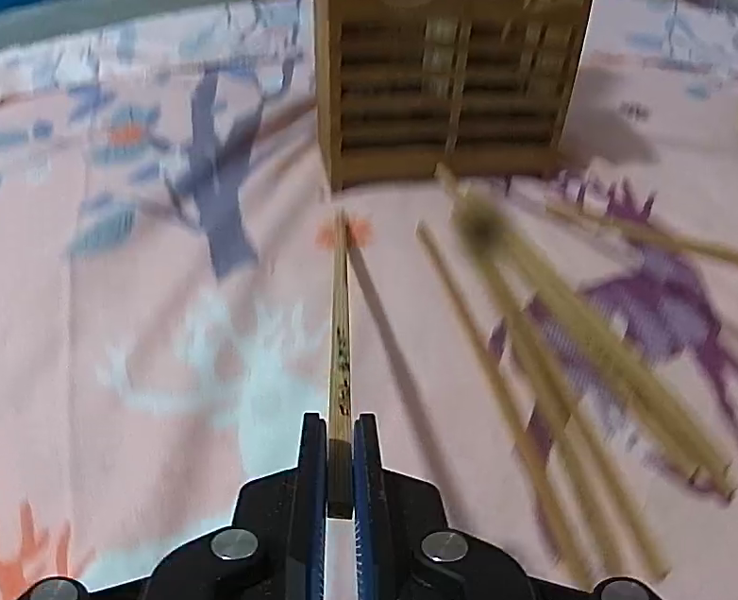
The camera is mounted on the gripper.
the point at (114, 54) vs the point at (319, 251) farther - The point at (114, 54).
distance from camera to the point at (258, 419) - 22.3 centimetres.
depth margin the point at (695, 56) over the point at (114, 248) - 24.6 centimetres.
